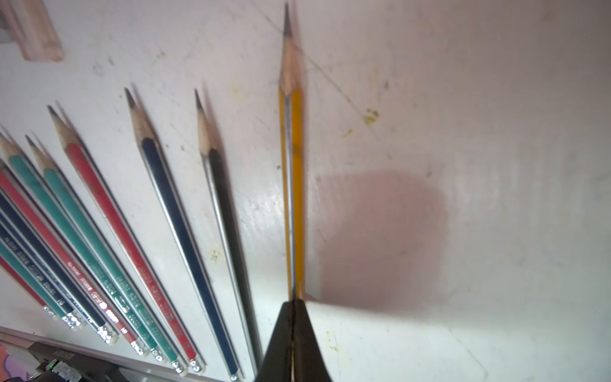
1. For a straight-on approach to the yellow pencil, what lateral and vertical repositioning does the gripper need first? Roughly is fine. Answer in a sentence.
Move 3 mm to the left and 85 mm up to align with the yellow pencil.
